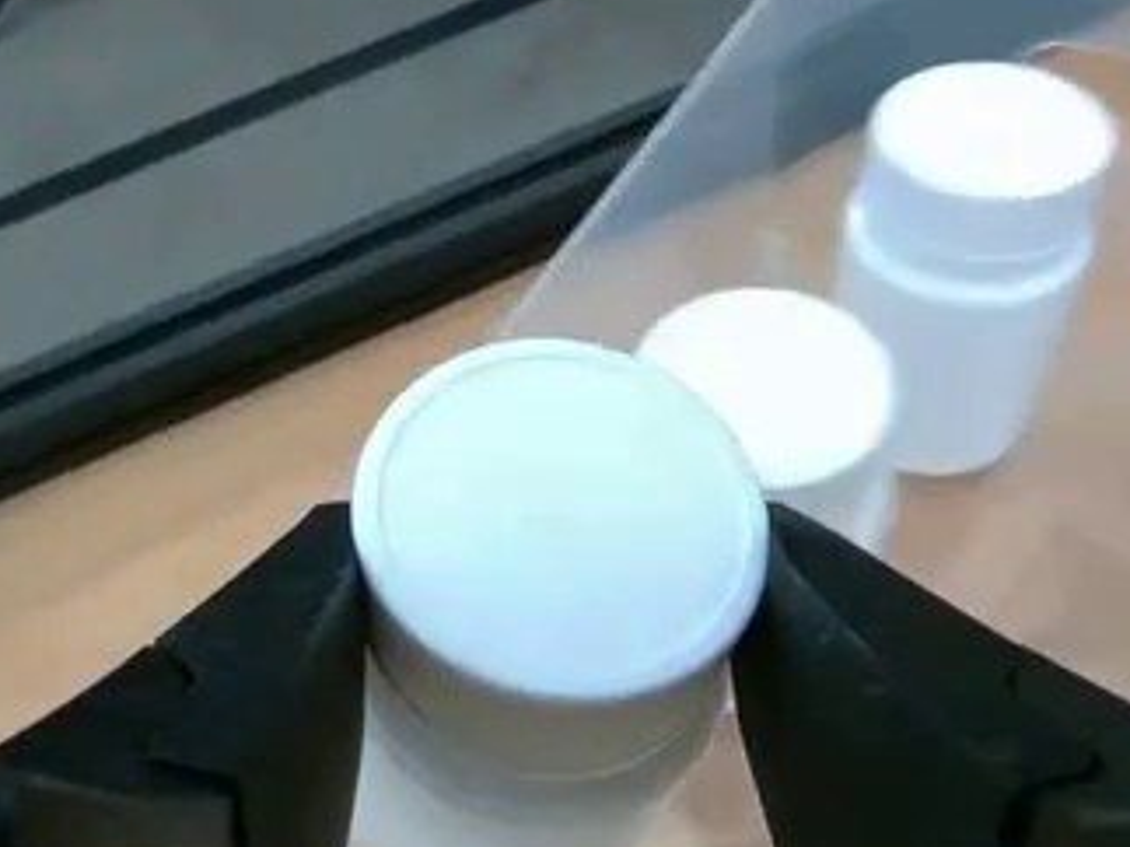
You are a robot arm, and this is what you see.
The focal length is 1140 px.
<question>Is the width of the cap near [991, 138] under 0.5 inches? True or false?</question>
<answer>false</answer>
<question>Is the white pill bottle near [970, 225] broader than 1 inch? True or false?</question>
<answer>true</answer>
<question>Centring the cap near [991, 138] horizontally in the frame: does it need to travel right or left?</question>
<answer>left</answer>
